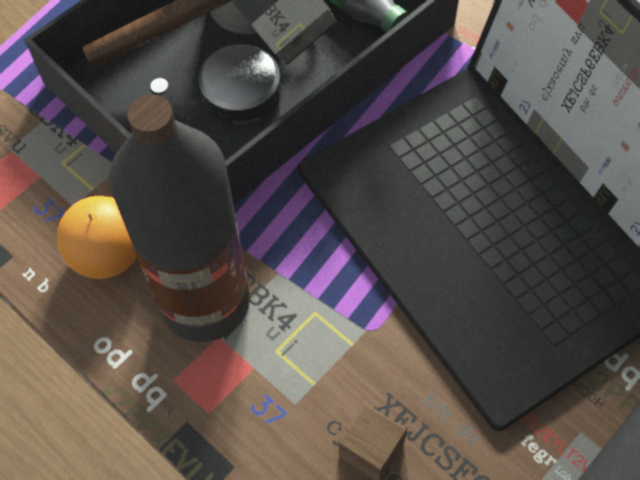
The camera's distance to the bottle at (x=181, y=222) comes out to seven hundred millimetres.
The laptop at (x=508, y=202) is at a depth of nine hundred fifty-six millimetres.
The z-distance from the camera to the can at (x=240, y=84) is nine hundred ninety-six millimetres.
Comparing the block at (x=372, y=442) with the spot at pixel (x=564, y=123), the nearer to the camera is the block at (x=372, y=442).
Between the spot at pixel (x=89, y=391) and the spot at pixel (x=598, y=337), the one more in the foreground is the spot at pixel (x=598, y=337).
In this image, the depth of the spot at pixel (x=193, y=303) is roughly eight hundred twenty-five millimetres.
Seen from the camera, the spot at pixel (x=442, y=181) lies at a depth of nine hundred sixty-eight millimetres.
